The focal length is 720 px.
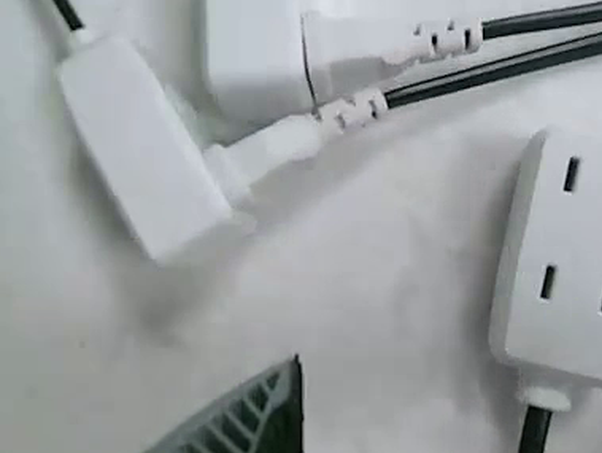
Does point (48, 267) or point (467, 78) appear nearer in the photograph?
point (467, 78)

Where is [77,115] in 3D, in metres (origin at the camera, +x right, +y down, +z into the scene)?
(-0.047, -0.023, 0.154)

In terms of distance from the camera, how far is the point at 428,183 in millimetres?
168

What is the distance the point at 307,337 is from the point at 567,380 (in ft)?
0.20

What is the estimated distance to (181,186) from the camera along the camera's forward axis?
14.9 centimetres

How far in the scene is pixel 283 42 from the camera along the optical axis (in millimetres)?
148

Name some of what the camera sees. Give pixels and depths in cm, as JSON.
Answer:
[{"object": "four-slot white socket", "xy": [578, 255], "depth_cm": 14.1}]

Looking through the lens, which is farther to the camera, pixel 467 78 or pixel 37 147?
pixel 37 147

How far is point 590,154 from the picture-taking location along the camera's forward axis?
143 millimetres

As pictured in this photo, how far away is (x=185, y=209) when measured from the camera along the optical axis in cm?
14.8

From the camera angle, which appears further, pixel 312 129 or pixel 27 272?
pixel 27 272

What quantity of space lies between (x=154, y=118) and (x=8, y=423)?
0.09 m

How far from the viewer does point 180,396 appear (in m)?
0.18

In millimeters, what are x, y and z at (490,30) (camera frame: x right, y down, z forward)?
(42, -44, 159)

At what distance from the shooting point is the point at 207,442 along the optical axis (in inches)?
3.99

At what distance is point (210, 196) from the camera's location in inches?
5.82

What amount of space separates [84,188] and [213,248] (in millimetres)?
46

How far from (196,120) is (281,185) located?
27 millimetres
